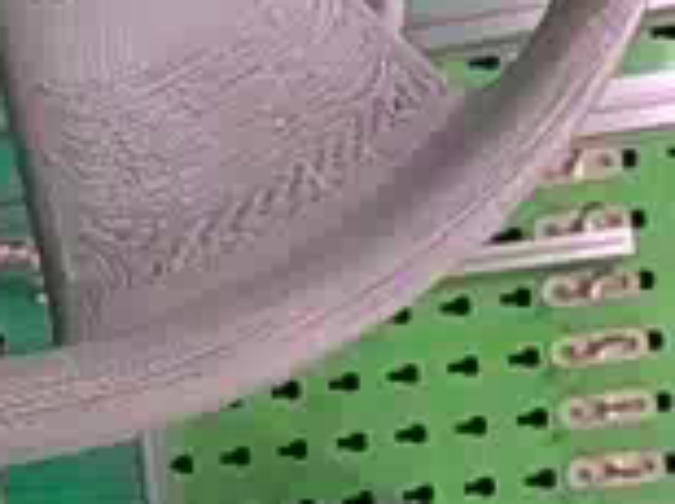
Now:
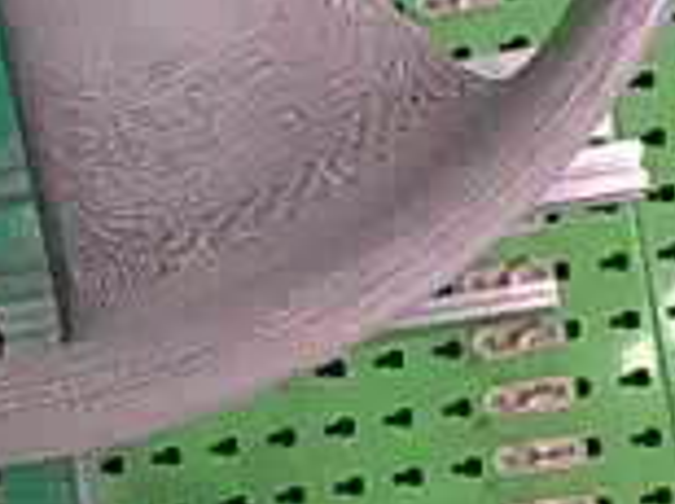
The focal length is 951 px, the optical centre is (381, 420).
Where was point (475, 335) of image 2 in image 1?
[545, 283]
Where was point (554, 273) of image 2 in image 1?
[629, 221]
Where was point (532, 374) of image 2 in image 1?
[602, 325]
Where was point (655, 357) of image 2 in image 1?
out of view
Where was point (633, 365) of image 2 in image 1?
out of view
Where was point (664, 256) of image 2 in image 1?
out of view
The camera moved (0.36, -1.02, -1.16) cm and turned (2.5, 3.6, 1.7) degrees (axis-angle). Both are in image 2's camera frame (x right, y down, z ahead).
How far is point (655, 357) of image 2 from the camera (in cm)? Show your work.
In image 1: out of view, so can't triangulate
Depth ≈ 78.3 cm
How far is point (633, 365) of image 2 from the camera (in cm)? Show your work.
In image 1: out of view, so can't triangulate
Depth ≈ 78.3 cm
